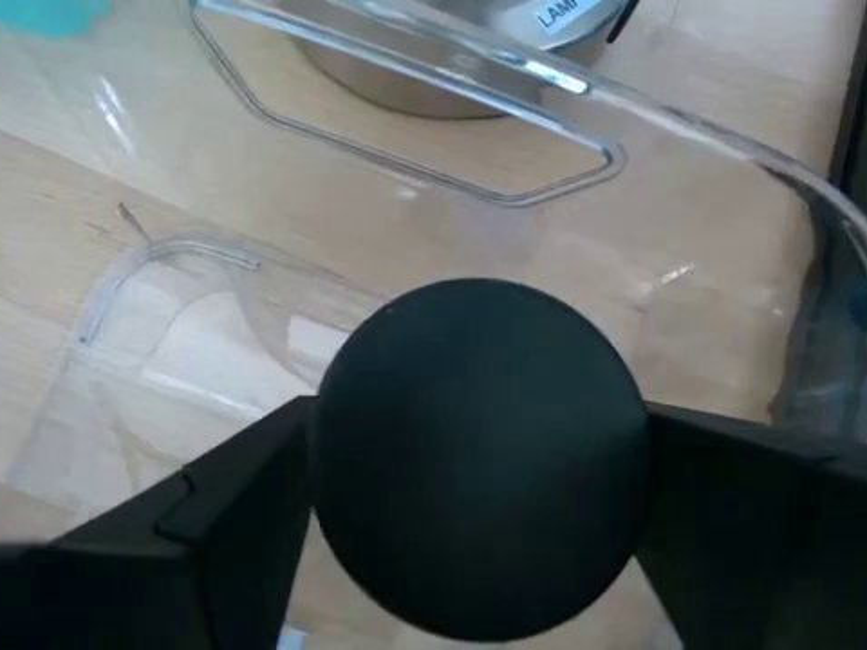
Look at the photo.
The separation between the fingertips and the black round-topped cylinder at (479, 425) measures 1.4 inches.
